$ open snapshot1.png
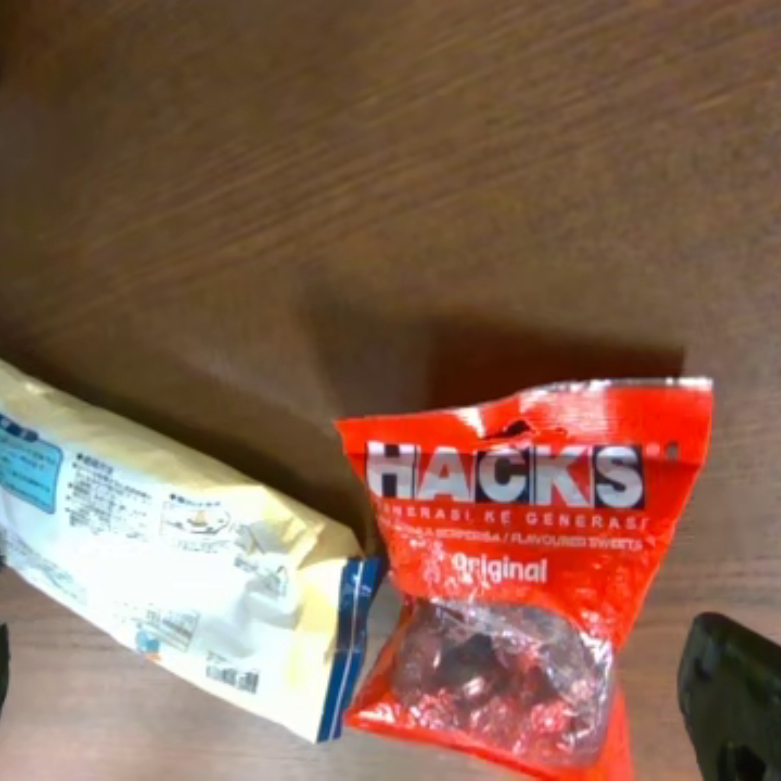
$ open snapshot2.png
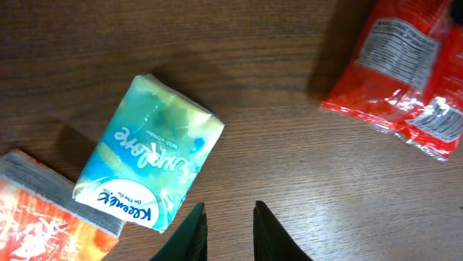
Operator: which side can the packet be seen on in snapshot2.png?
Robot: right
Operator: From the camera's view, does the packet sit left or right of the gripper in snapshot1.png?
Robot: left
